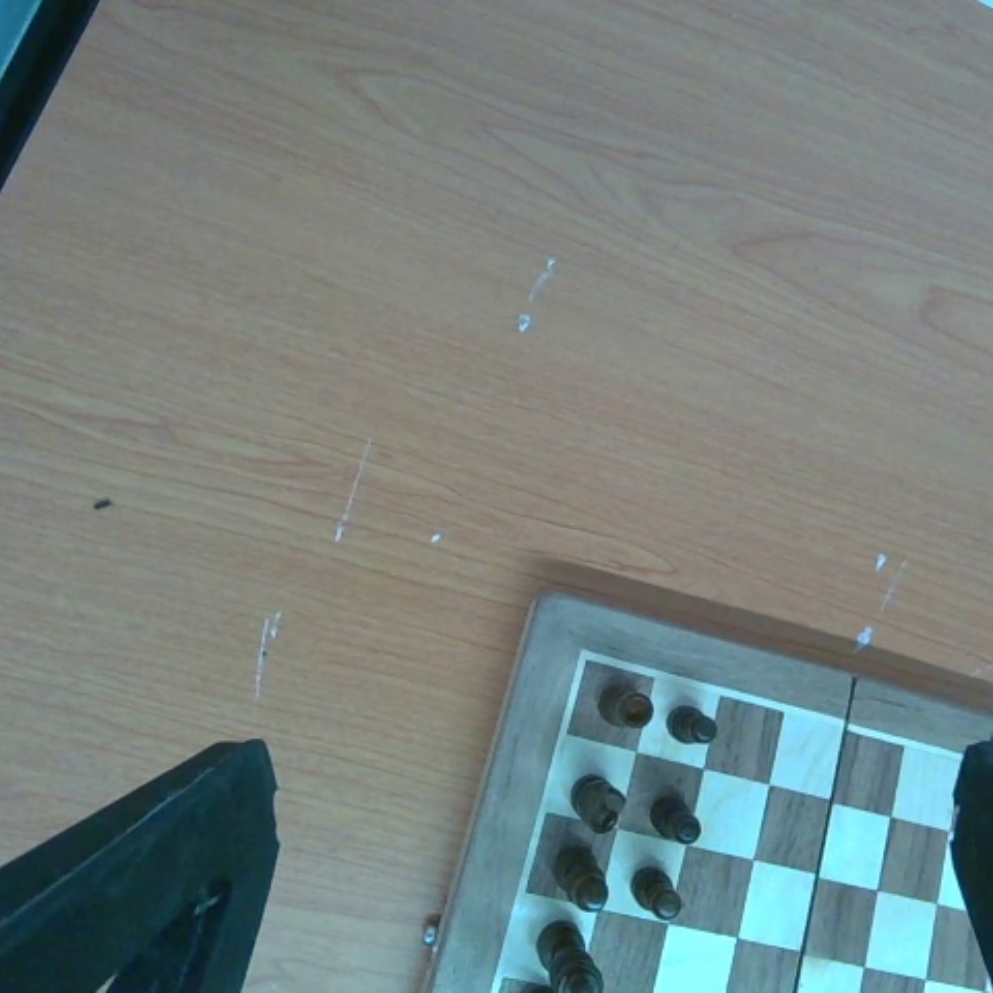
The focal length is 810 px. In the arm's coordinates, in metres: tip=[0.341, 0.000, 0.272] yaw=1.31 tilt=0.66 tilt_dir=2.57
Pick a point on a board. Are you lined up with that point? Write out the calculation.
Board: at (818, 888)
Going straight down, the gripper lands at: (477, 696)
Offset right in the picture ~ 0.141 m
Offset up in the picture ~ -0.079 m
Picture right, in the arm's axes = (cos(yaw), sin(yaw)) = (cos(1.31), sin(1.31)) = (0.258, 0.966)
Picture up, in the arm's axes = (-sin(yaw), cos(yaw)) = (-0.966, 0.258)
Move = offset right * picture right + offset up * picture up = 0.141 * (0.258, 0.966) + (-0.079) * (-0.966, 0.258) = (0.113, 0.116) m
New position = tip + move = (0.341, 0.000) + (0.113, 0.116) = (0.454, 0.116) m
Distance to move = sqrt(0.113**2 + 0.116**2) = 0.162 m
Lined up (within 0.02 m)? 0.162 >= 0.02, so no
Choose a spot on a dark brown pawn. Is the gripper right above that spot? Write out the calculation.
Dark brown pawn: at (652, 890)
Going straight down, the gripper lands at: (477, 696)
Offset right in the picture ~ 0.066 m
Offset up in the picture ~ -0.071 m
Picture right, in the arm's axes = (cos(yaw), sin(yaw)) = (cos(1.31), sin(1.31)) = (0.258, 0.966)
Picture up, in the arm's axes = (-sin(yaw), cos(yaw)) = (-0.966, 0.258)
Move = offset right * picture right + offset up * picture up = 0.066 * (0.258, 0.966) + (-0.071) * (-0.966, 0.258) = (0.086, 0.045) m
New position = tip + move = (0.341, 0.000) + (0.086, 0.045) = (0.427, 0.045) m
Distance to move = sqrt(0.086**2 + 0.045**2) = 0.097 m
Lined up (within 0.02 m)? 0.097 >= 0.02, so no
